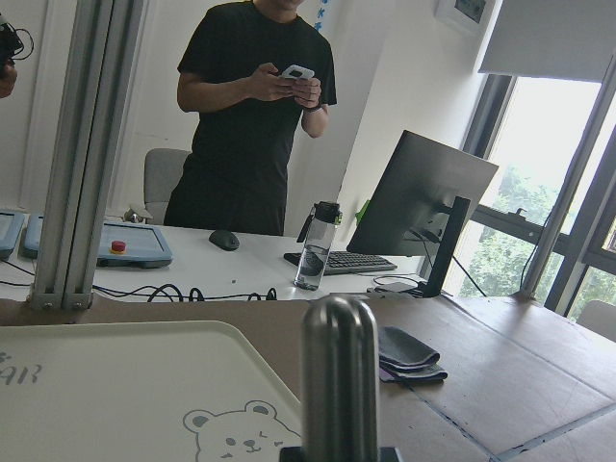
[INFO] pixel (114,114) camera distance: 0.514 metres
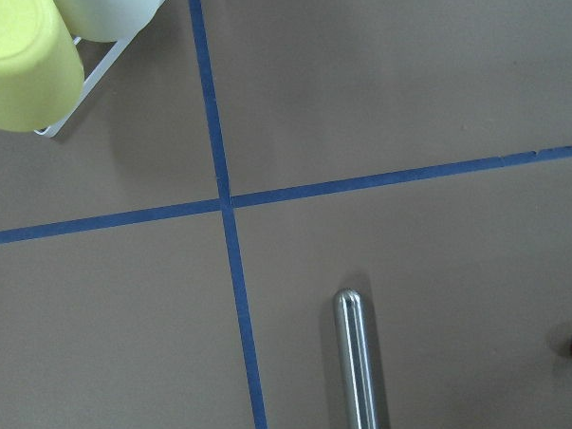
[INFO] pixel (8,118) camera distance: 0.251 metres
